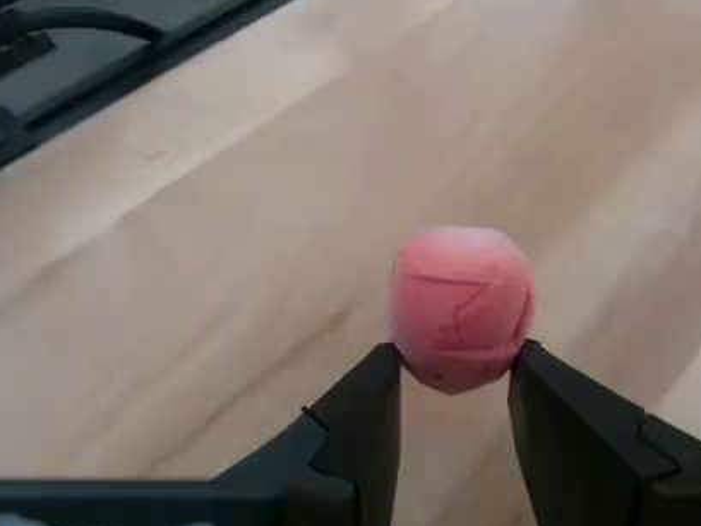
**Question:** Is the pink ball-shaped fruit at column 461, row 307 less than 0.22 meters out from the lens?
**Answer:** yep

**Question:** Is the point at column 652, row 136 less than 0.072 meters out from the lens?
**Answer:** nope

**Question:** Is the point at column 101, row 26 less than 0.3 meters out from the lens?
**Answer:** yep

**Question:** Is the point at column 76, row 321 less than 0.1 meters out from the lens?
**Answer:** nope

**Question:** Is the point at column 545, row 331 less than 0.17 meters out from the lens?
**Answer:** yep

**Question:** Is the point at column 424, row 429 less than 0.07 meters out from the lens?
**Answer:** nope

